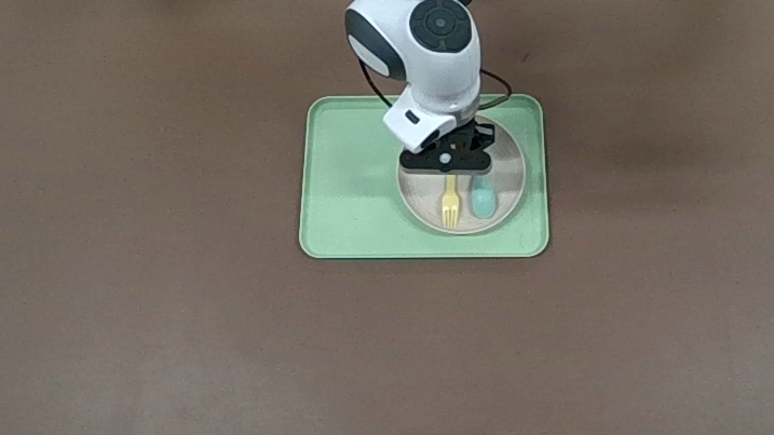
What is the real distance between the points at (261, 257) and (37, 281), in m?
0.34
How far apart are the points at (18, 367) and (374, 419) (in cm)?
52.7
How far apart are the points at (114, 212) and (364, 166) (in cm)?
39.9
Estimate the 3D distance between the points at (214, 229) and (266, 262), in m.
0.10
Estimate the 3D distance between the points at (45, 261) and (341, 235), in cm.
45.9
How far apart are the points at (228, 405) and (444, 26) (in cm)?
63.5
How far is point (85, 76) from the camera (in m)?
1.21
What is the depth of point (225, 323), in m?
1.06
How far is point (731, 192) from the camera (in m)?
1.12
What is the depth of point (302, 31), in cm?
123.2
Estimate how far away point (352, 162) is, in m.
1.15
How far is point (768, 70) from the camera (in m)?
1.20
